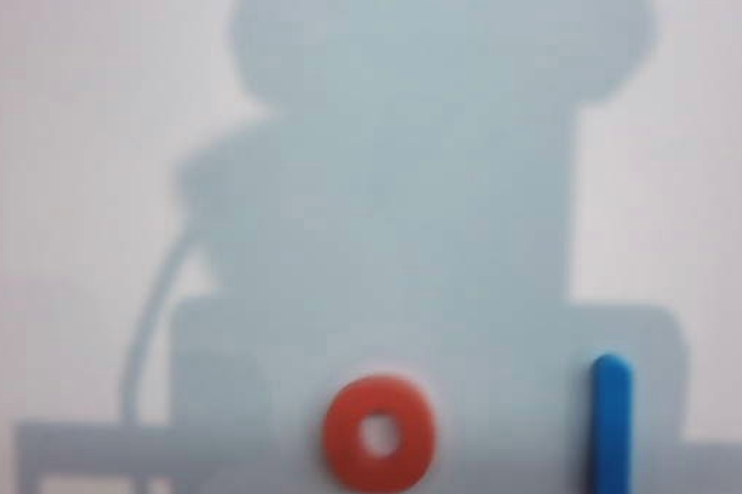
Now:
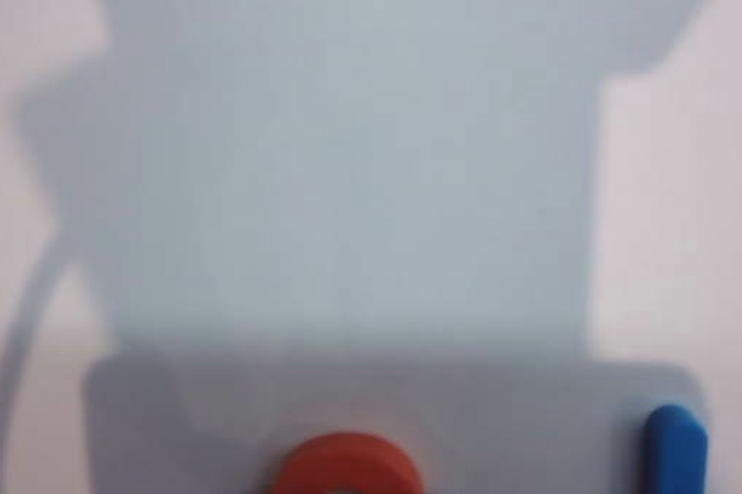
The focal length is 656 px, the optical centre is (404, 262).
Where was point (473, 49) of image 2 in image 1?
[460, 109]
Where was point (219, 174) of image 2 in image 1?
[290, 194]
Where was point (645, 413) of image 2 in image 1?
[593, 357]
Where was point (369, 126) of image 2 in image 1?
[391, 160]
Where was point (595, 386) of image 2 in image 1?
[552, 340]
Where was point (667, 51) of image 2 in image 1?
[590, 108]
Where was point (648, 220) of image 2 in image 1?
[584, 221]
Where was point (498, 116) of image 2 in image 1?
[478, 152]
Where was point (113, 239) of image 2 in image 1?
[218, 239]
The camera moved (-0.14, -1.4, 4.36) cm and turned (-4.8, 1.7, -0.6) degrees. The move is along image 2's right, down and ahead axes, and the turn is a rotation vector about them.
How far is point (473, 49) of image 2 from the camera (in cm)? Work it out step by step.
In image 1: (460, 109)
Lens distortion: small
Without the rotation = (460, 109) rotated by (4.8, -1.7, 0.6) degrees = (443, 51)
Shift in x = 443 - 473 = -30 px
Pixels from centre = 443 - 404 = 39 px
Depth = (focal length * move right - pixels from centre * move ahead) / shift = (656 * (-0.14) - 39 * 4.36) / (-30) = (-91.84 - 170.04) / (-30) = -261.88 / (-30) = 8.7 cm
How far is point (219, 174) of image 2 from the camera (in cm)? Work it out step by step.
In image 1: (290, 194)
Lens distortion: small
Without the rotation = (290, 194) rotated by (4.8, -1.7, 0.6) degrees = (269, 136)
Shift in x = 269 - 219 = 50 px
Pixels from centre = 269 - 404 = -135 px
Depth = (focal length * move right - pixels from centre * move ahead) / shift = (656 * (-0.14) - (-135) * 4.36) / 50 = (-91.84 - (-588.6)) / 50 = 496.76 / 50 = 9.9 cm
